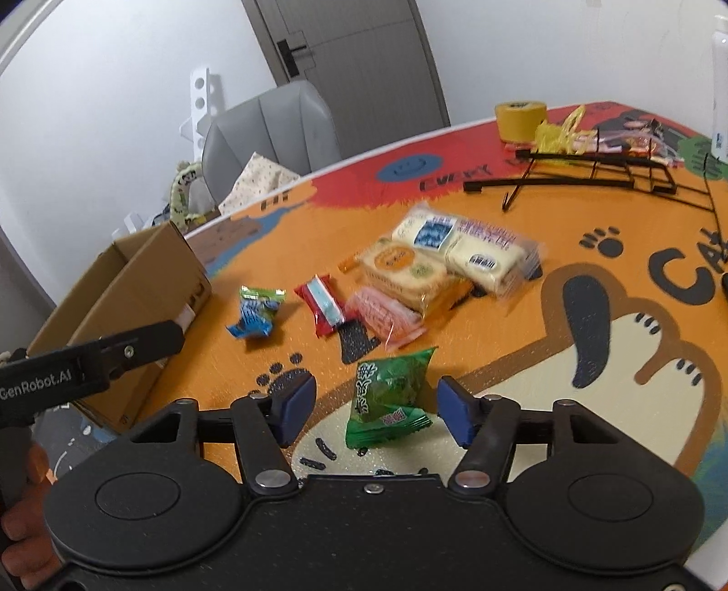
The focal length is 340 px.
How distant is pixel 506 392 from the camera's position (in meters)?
0.184

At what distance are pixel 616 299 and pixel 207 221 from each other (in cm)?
185.5

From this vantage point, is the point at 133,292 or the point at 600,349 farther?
the point at 133,292

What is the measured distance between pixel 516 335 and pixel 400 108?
1959 millimetres

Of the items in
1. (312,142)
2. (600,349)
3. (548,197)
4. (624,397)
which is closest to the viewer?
(624,397)

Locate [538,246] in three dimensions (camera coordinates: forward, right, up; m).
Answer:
(0.242, 0.129, 0.041)

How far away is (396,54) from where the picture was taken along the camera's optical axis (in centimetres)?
157.1

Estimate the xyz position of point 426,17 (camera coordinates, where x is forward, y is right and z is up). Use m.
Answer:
(1.353, 0.286, 1.529)

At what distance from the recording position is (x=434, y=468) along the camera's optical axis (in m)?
0.165

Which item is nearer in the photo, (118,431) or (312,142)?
(118,431)

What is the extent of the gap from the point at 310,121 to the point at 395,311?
917 millimetres

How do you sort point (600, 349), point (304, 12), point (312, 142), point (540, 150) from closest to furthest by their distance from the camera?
point (600, 349)
point (540, 150)
point (312, 142)
point (304, 12)

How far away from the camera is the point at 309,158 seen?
1009 millimetres

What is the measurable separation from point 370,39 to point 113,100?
157.7cm

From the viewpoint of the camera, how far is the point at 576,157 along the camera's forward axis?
13.09 inches

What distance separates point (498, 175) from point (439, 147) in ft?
0.518

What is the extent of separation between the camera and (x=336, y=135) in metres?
0.912

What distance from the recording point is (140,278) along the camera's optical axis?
269 millimetres

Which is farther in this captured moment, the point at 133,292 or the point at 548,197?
the point at 548,197

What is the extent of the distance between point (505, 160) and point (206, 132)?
5.785ft

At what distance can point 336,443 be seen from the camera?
7.61 inches

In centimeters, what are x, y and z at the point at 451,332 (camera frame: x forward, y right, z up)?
(22.9, 5.3, -2.3)

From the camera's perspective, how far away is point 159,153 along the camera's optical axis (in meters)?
1.632
